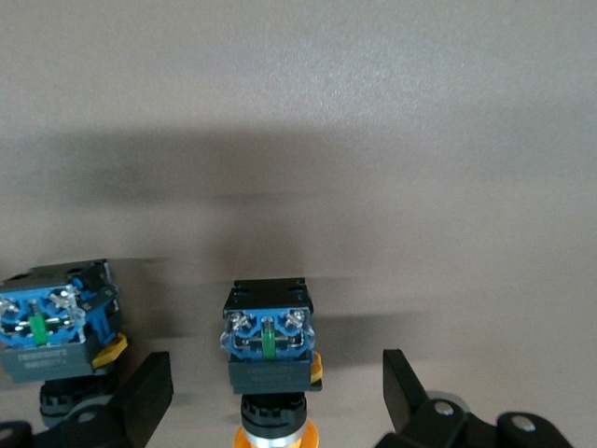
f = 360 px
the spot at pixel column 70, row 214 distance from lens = 150 mm
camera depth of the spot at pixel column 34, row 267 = 155 mm
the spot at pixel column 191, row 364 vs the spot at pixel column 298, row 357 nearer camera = the spot at pixel column 298, row 357
